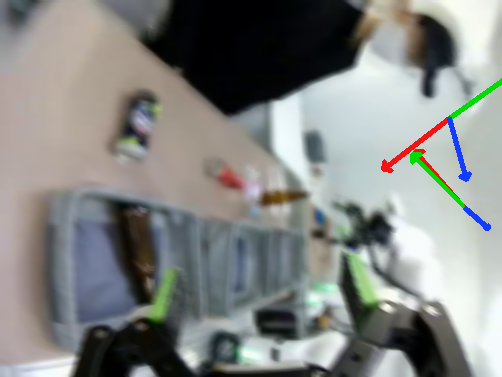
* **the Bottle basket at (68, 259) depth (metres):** 0.26
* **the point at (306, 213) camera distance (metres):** 2.06
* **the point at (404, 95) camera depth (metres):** 2.29
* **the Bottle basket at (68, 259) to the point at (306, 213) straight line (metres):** 1.90
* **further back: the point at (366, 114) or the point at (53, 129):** point at (366, 114)
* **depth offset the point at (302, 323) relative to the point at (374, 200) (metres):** -1.43
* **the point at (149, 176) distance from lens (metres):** 0.53
